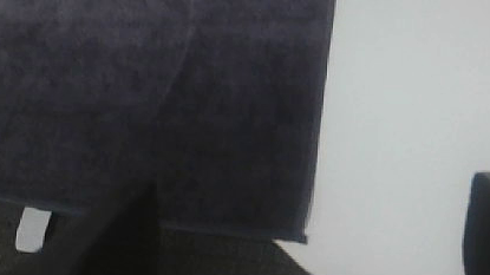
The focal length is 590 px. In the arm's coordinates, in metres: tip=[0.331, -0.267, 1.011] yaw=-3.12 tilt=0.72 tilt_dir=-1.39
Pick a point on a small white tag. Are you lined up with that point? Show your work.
Small white tag: pixel (32, 228)
Going straight down, the gripper lands at: (357, 257)
Offset right in the picture ~ -0.219 m
Offset up in the picture ~ 0.022 m
Picture right, in the arm's axes = (cos(yaw), sin(yaw)) = (cos(-3.12), sin(-3.12)) = (-1.000, -0.022)
Picture up, in the arm's axes = (-sin(yaw), cos(yaw)) = (0.022, -1.000)
Move = offset right * picture right + offset up * picture up = -0.219 * (-1.000, -0.022) + 0.022 * (0.022, -1.000) = (0.219, -0.017) m
Target = tip + move = (0.331, -0.267) + (0.219, -0.017) = (0.550, -0.284) m
Distance to move = sqrt(0.219**2 + (-0.017)**2) = 0.220 m
Lined up (within 0.02 m)? 0.220 >= 0.02, so no
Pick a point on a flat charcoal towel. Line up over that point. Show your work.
Flat charcoal towel: pixel (168, 14)
Going straight down, the gripper lands at: (357, 257)
Offset right in the picture ~ -0.139 m
Offset up in the picture ~ 0.179 m
Picture right, in the arm's axes = (cos(yaw), sin(yaw)) = (cos(-3.12), sin(-3.12)) = (-1.000, -0.022)
Picture up, in the arm's axes = (-sin(yaw), cos(yaw)) = (0.022, -1.000)
Move = offset right * picture right + offset up * picture up = -0.139 * (-1.000, -0.022) + 0.179 * (0.022, -1.000) = (0.143, -0.176) m
Target = tip + move = (0.331, -0.267) + (0.143, -0.176) = (0.474, -0.443) m
Distance to move = sqrt(0.143**2 + (-0.176)**2) = 0.227 m
Already lined up (within 0.02 m)? 0.227 >= 0.02, so no
